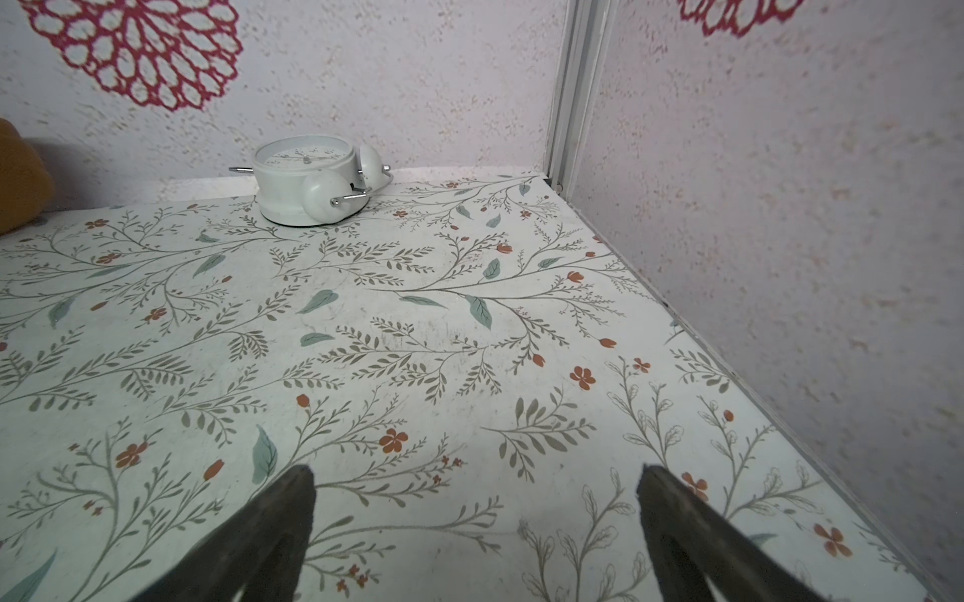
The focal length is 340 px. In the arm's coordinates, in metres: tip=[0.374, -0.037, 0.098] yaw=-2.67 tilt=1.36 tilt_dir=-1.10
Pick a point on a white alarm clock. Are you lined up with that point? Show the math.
White alarm clock: pixel (307, 176)
Going straight down, the gripper lands at: (476, 582)
Error right in the image ~ -0.170 m
Error up in the image ~ 0.280 m
Image right, in the arm's axes = (cos(yaw), sin(yaw)) = (cos(-2.67), sin(-2.67)) = (-0.891, -0.454)
Image up, in the arm's axes = (-sin(yaw), cos(yaw)) = (0.454, -0.891)
Move = error right * image right + error up * image up = -0.170 * (-0.891, -0.454) + 0.280 * (0.454, -0.891) = (0.279, -0.172) m
Target = tip + move = (0.374, -0.037) + (0.279, -0.172) = (0.653, -0.209) m
Length of the move = sqrt(0.279**2 + (-0.172)**2) = 0.328 m
Lined up (within 0.02 m)? 0.328 >= 0.02, so no
